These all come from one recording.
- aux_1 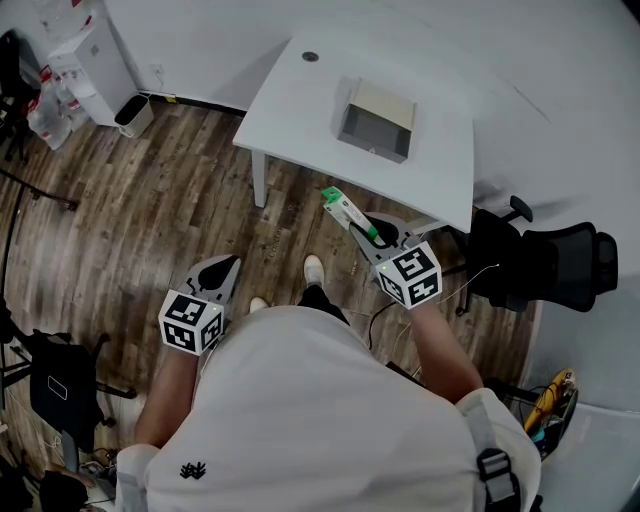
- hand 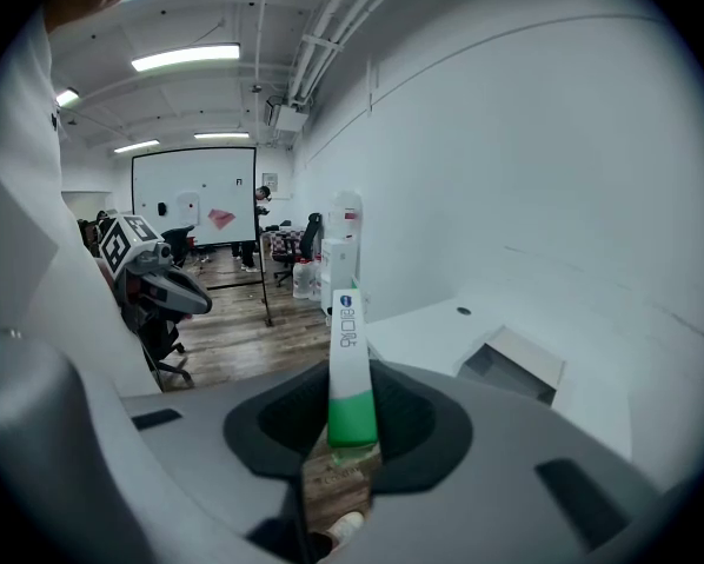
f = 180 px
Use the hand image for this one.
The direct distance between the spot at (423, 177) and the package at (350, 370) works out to 1.12 m.
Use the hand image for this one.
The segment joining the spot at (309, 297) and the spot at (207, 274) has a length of 2.06 m.
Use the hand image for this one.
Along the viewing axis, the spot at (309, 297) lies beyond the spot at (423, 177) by 1.34 m.
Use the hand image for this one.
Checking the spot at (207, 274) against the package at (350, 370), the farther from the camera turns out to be the spot at (207, 274).
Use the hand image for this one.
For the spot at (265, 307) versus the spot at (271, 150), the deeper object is the spot at (271, 150).
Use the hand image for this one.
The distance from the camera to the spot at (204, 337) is 1.36 m.
